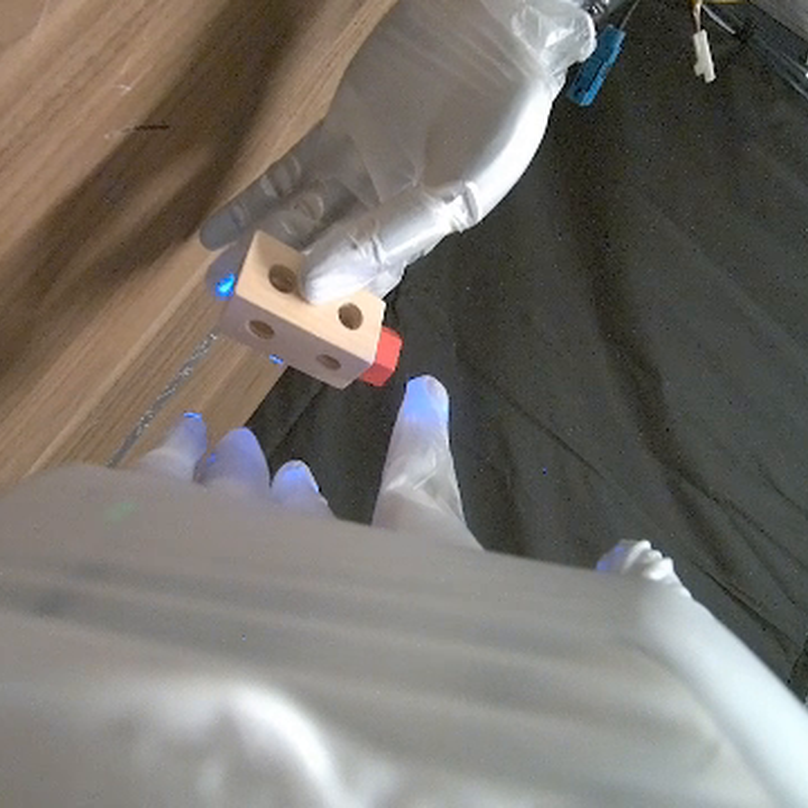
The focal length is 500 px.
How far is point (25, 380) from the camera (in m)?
0.254
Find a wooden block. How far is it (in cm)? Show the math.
Location: (322, 337)
Opposite edges: (238, 281), (375, 347)
Apparent span = √((375 − 238)² + (347 − 281)²) = 152 px
Physical span ≈ 5.9 cm
Depth = focal length × physical span / apparent span = 500 × 5.9 / 152 = 19.4 cm
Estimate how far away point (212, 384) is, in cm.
47.8
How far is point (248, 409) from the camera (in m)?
0.636
